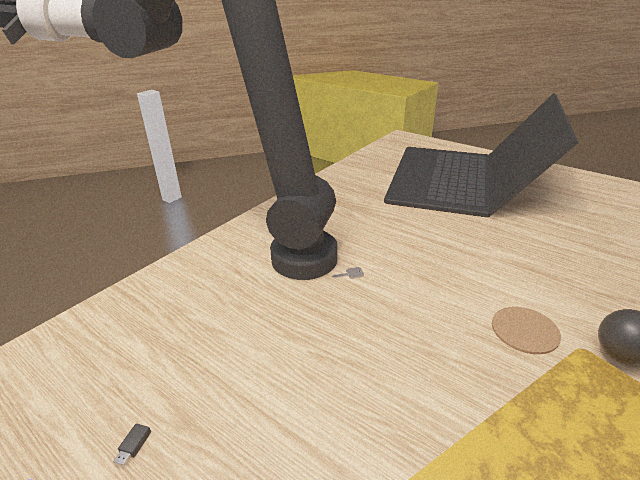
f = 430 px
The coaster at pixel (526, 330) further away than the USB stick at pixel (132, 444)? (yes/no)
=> Yes
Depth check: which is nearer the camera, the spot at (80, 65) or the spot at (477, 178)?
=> The spot at (477, 178)
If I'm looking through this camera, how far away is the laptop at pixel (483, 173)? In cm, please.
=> Approximately 97 cm
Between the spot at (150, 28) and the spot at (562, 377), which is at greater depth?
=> The spot at (150, 28)
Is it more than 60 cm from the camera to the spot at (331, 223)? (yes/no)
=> Yes
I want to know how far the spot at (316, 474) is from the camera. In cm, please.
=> Approximately 43 cm
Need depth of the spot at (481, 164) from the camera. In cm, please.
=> Approximately 102 cm
